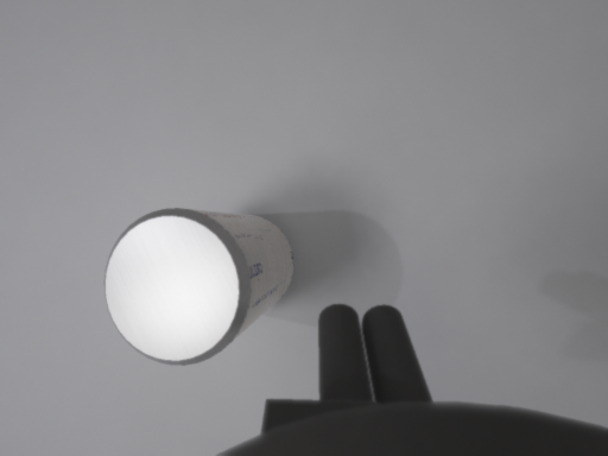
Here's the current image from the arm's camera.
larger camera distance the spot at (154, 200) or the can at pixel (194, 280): The spot at (154, 200)
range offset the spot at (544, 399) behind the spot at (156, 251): 3 in
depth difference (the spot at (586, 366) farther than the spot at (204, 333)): 3 in
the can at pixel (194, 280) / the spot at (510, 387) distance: 9 in
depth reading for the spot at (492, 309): 9 in
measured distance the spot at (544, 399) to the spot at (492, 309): 3 in
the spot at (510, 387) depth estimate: 9 in
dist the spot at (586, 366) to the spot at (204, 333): 10 in
